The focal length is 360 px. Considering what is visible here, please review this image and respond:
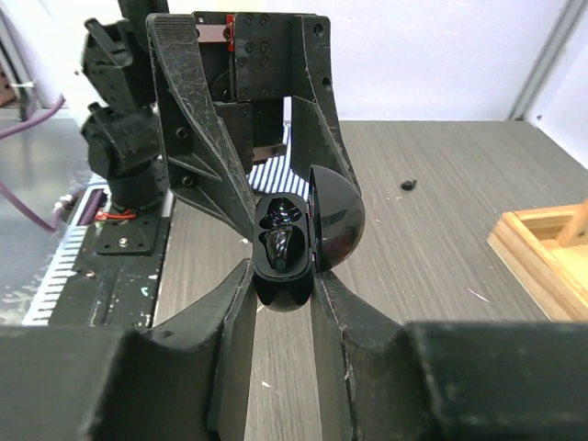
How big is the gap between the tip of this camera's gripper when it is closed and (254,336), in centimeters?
24.7

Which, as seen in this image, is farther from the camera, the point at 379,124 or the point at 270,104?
the point at 379,124

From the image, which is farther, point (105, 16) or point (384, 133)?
point (384, 133)

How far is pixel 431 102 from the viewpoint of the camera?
30.44 inches

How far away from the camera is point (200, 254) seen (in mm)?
449

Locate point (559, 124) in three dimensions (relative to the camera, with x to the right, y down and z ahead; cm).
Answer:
(54.6, -20.2, 72.1)

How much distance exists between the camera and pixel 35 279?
0.41 metres

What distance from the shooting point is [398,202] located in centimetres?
54.3

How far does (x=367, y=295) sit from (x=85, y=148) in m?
0.52

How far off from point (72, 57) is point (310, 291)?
377 mm

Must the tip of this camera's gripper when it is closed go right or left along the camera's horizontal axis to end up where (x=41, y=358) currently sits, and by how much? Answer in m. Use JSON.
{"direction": "left", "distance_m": 0.020}

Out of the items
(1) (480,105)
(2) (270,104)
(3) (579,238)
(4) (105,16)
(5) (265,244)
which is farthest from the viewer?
(1) (480,105)

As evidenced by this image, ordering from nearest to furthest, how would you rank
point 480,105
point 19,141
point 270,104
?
point 270,104 < point 19,141 < point 480,105

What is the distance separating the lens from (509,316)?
15.96 inches

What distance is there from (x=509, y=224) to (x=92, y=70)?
1.595 ft

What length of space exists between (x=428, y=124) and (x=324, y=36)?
574 millimetres

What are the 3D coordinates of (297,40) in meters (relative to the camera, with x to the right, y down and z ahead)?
(0.005, -0.113, 0.222)

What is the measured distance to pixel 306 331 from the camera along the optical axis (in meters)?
0.38

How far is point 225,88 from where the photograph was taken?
0.23 meters

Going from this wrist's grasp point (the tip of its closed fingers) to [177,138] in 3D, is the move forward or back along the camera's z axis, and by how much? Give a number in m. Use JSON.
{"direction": "forward", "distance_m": 0.058}

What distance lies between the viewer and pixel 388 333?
74 millimetres

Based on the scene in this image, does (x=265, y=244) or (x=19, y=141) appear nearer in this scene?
(x=265, y=244)

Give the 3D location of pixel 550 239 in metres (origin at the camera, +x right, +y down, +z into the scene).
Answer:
(0.358, 0.020, 0.488)

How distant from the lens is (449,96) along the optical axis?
2.513 ft

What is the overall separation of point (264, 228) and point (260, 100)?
13.0 cm

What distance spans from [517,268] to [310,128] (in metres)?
0.36

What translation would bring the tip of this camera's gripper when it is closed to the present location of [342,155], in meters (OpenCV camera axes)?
(0.034, -0.059, 0.065)
